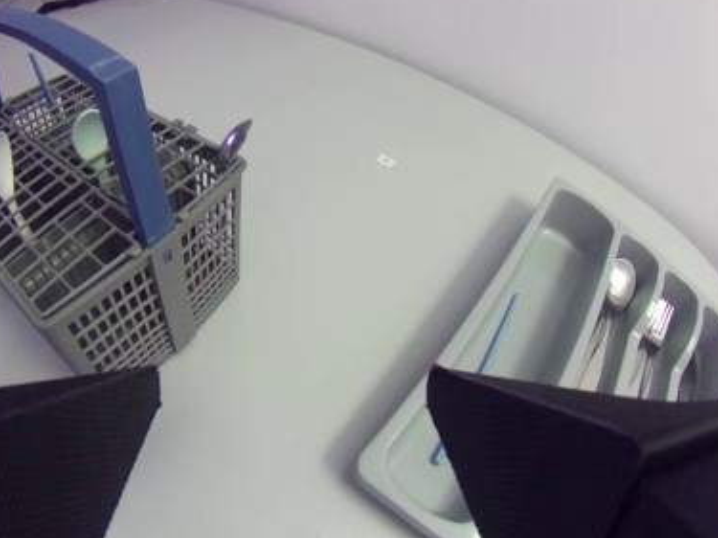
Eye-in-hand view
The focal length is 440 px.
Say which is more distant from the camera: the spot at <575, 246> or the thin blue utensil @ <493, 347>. The spot at <575, 246>
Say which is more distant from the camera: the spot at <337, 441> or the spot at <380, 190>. The spot at <380, 190>
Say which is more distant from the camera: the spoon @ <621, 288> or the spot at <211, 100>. The spot at <211, 100>
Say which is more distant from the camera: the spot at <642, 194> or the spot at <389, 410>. The spot at <642, 194>
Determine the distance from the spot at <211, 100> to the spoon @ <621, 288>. 51.5 cm
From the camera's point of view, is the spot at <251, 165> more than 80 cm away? No
